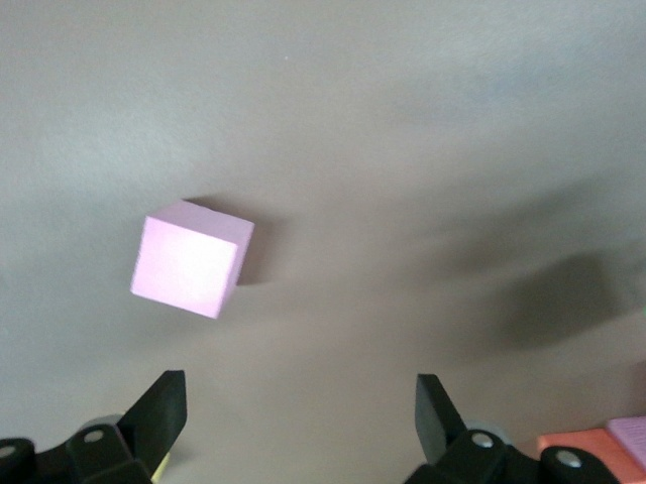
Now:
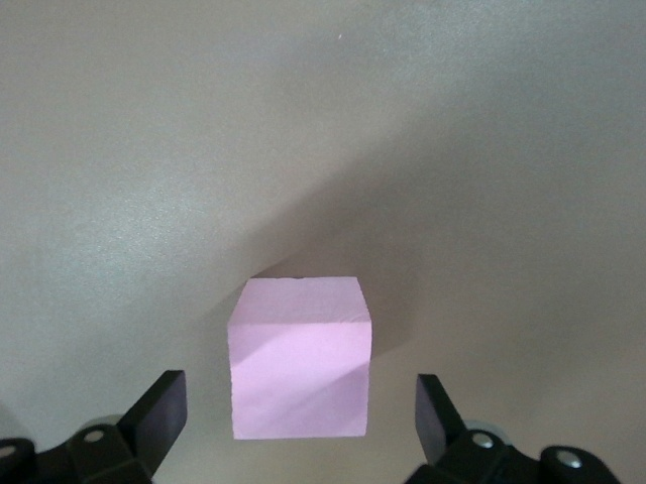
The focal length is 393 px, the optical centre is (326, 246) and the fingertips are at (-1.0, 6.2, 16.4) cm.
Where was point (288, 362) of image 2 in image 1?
[178, 253]
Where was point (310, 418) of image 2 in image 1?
[182, 295]
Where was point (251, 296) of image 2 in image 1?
[174, 209]
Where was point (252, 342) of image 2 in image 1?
[160, 232]
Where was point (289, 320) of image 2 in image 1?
[187, 227]
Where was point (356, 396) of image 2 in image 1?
[215, 290]
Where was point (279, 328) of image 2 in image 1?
[179, 229]
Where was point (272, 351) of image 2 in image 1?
[170, 242]
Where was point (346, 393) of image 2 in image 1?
[209, 286]
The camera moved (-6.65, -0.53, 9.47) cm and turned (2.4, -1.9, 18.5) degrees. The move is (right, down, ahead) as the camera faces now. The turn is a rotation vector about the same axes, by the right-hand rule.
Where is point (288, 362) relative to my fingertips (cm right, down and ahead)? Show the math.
Match in image 1: (178, 253)
Lens distortion: small
Without the rotation = (178, 253) rotated by (-2.4, 1.9, -18.5) degrees = (204, 313)
Disparity in x = 204 - 288 = -84 px
Pixels from centre = 204 - 326 = -122 px
Depth = (focal length × move right - pixels from centre × move ahead) / disparity = (393 × (-6.65) - (-122) × 9.47) / (-84) = (-2613.45 - (-1155.34)) / (-84) = -1458.11 / (-84) = 17.4 cm
Right of the camera = (x - centre x) × depth / focal length = (288 - 326) × 17.4 / 393 = -1.7 cm
Down from the camera = (y - centre y) × depth / focal length = (362 - 246) × 17.4 / 393 = 5.1 cm
Offset = (right, down, depth) - fingertips = (-1.7, 5.1, 17.4) - (-1.0, 6.2, 16.4) = (-0.7, -1.1, 1.0) cm
Between the fingers? maybe
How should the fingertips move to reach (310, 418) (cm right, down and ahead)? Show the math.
Match in image 1: (182, 295)
Lens distortion: small
Without the rotation = (182, 295) rotated by (-2.4, 1.9, -18.5) degrees = (221, 352)
Disparity in x = 221 - 310 = -89 px
Pixels from centre = 221 - 326 = -105 px
Depth = (focal length × move right - pixels from centre × move ahead) / disparity = (393 × (-6.65) - (-105) × 9.47) / (-89) = (-2613.45 - (-994.35)) / (-89) = -1619.1 / (-89) = 18.2 cm
Right of the camera = (x - centre x) × depth / focal length = (310 - 326) × 18.2 / 393 = -0.7 cm
Down from the camera = (y - centre y) × depth / focal length = (418 - 246) × 18.2 / 393 = 8.0 cm
Offset = (right, down, depth) - fingertips = (-0.7, 8.0, 18.2) - (-1.0, 6.2, 16.4) = (0.3, 1.8, 1.8) cm
Between the fingers? no
